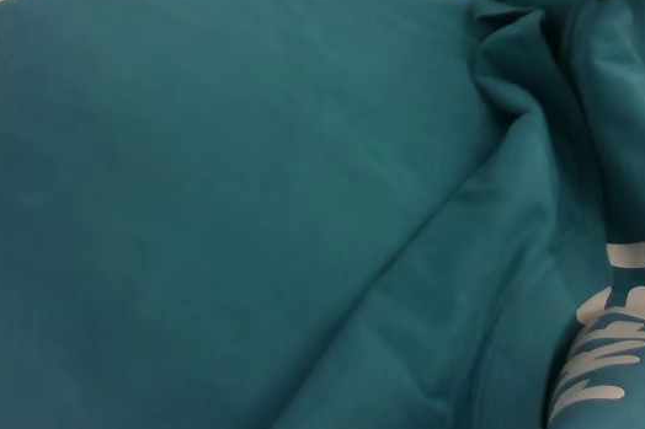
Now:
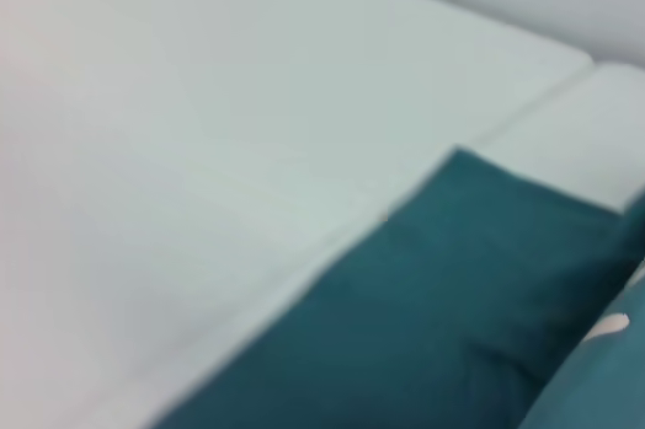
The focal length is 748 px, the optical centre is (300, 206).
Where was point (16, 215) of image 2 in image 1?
out of view
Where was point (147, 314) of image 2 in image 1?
out of view
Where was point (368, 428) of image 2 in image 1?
[97, 110]
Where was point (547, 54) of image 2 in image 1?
out of view
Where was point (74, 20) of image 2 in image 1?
out of view
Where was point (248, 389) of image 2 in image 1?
out of view
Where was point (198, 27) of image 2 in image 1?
out of view
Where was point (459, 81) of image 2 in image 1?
out of view
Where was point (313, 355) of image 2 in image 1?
[46, 36]
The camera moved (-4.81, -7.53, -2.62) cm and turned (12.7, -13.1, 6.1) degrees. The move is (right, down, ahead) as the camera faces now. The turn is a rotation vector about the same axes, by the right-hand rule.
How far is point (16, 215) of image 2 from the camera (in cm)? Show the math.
Same point in image 1: out of view, so can't triangulate
Depth by eye ≈ 53.1 cm
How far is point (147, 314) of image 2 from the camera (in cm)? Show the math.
Same point in image 1: out of view, so can't triangulate
Depth by eye ≈ 45.7 cm
